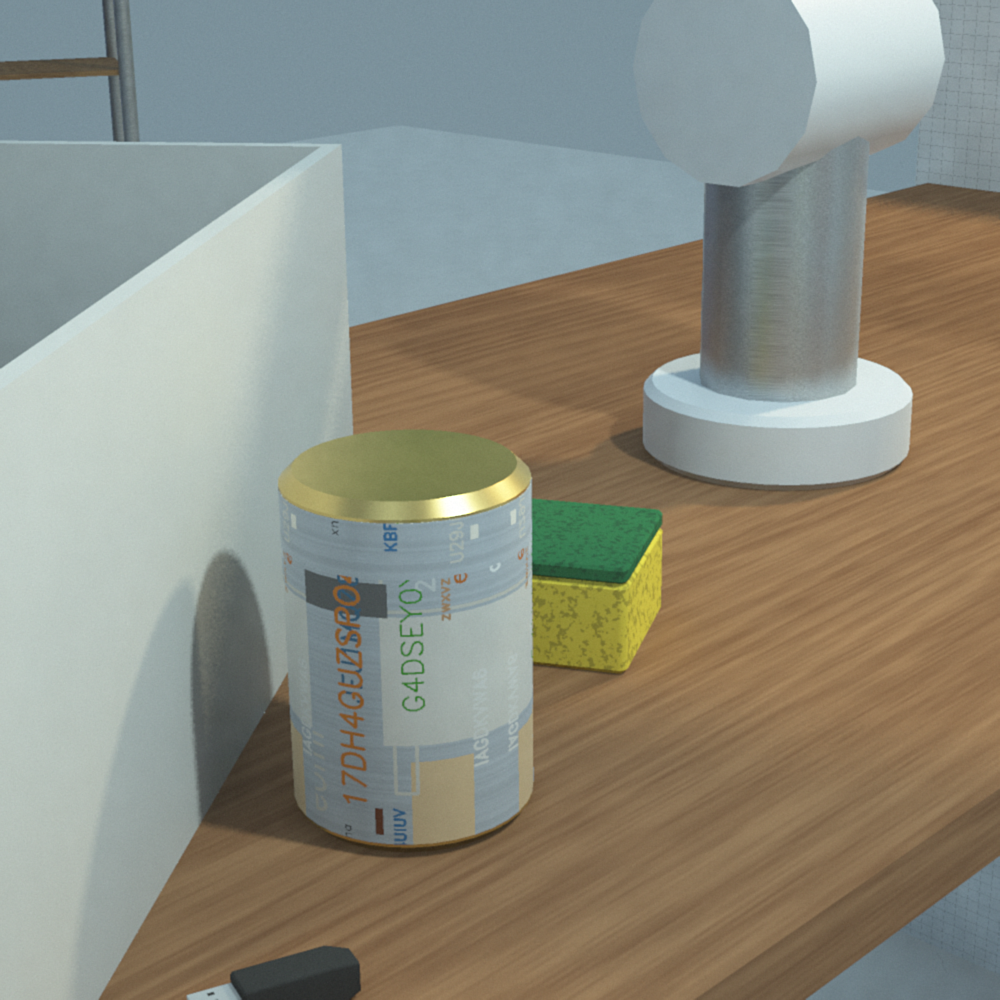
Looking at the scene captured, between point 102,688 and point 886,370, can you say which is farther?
point 886,370

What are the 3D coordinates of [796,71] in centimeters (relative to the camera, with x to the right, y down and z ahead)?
(12.4, -18.0, 77.9)

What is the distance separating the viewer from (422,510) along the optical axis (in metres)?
0.511

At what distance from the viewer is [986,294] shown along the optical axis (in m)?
1.199

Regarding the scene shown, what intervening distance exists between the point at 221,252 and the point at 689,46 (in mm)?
321

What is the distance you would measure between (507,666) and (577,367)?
1.715 feet

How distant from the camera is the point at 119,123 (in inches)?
103.41

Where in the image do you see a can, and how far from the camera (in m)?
[409,636], 0.521 m

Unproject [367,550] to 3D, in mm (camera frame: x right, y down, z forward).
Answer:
(-37, 14, 513)

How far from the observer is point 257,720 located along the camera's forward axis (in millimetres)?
629

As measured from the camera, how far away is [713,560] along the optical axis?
0.766 m

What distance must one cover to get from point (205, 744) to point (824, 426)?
0.371 m

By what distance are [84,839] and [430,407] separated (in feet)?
1.743

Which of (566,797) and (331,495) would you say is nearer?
(331,495)

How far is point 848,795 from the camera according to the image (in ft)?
1.896

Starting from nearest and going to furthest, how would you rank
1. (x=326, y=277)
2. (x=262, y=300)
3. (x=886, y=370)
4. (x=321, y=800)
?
(x=321, y=800)
(x=262, y=300)
(x=326, y=277)
(x=886, y=370)

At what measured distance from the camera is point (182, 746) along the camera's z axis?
545 millimetres

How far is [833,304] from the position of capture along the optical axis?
847mm
